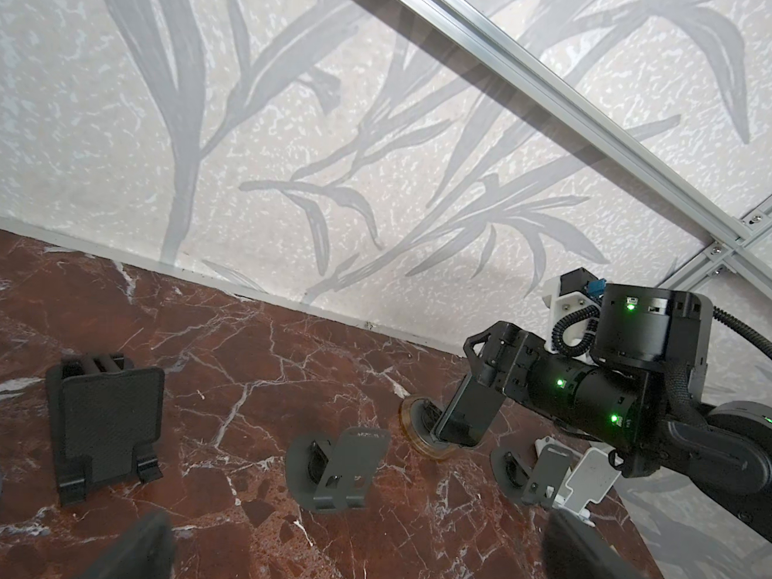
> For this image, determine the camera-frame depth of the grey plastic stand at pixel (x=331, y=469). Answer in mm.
374 millimeters from the camera.
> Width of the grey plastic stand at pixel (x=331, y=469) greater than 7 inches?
No.
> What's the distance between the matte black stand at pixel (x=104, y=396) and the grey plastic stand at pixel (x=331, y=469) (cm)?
Looks like 19.9 centimeters.
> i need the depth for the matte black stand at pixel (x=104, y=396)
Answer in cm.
That's 29.1 centimeters.
